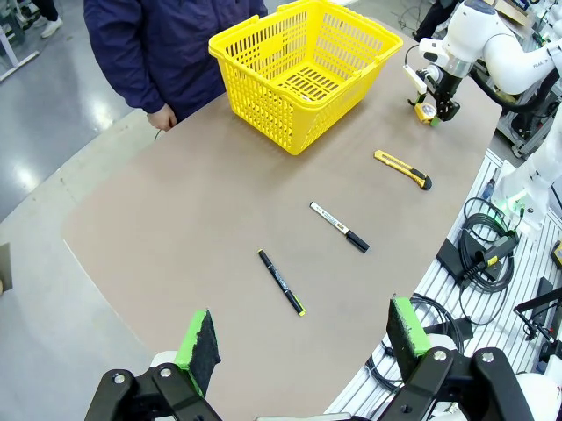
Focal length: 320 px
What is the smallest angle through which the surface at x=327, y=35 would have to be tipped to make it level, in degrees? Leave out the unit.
85

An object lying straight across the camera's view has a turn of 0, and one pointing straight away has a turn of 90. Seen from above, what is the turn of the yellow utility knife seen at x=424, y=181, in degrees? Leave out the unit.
34

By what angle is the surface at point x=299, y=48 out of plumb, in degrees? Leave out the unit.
7

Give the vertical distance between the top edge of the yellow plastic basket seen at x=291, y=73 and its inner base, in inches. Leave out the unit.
7.2

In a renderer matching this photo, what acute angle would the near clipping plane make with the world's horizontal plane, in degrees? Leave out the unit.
27

